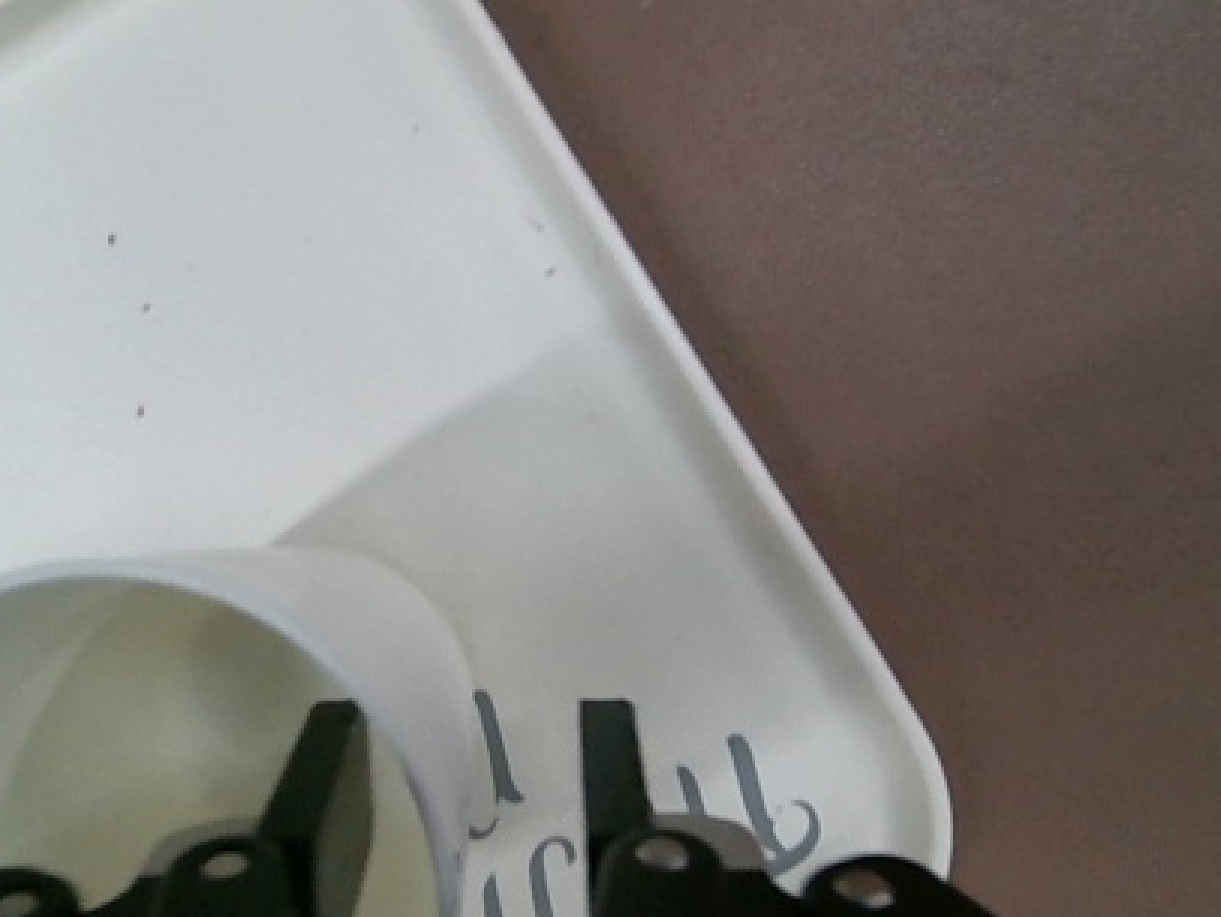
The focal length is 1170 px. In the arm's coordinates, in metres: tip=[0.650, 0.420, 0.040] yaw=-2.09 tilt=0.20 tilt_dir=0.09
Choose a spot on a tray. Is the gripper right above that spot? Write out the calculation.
Tray: pixel (181, 217)
Spot straight below the gripper: (468, 761)
Gap right in the image ≈ -0.058 m
Gap up in the image ≈ 0.085 m
Image right, in the arm's axes = (cos(yaw), sin(yaw)) = (cos(-2.09), sin(-2.09)) = (-0.496, -0.868)
Image up, in the arm's axes = (-sin(yaw), cos(yaw)) = (0.868, -0.496)
Move = gap right × image right + gap up × image up = -0.058 × (-0.496, -0.868) + 0.085 × (0.868, -0.496) = (0.103, 0.008) m
Goal = tip + move = (0.650, 0.420) + (0.103, 0.008) = (0.753, 0.428) m
Length of the move = √(0.103² + 0.008²) = 0.103 m
Lined up (within 0.02 m)? 0.103 ≥ 0.02, so no
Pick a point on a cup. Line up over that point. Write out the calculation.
Cup: pixel (118, 708)
Spot straight below the gripper: (468, 761)
Gap right in the image ≈ -0.064 m
Gap up in the image ≈ -0.001 m
Image right, in the arm's axes = (cos(yaw), sin(yaw)) = (cos(-2.09), sin(-2.09)) = (-0.496, -0.868)
Image up, in the arm's axes = (-sin(yaw), cos(yaw)) = (0.868, -0.496)
Move = gap right × image right + gap up × image up = -0.064 × (-0.496, -0.868) + (-0.001) × (0.868, -0.496) = (0.031, 0.056) m
Goal = tip + move = (0.650, 0.420) + (0.031, 0.056) = (0.681, 0.476) m
Length of the move = √(0.031² + 0.056²) = 0.064 m
Already lined up (within 0.02 m)? 0.064 ≥ 0.02, so no
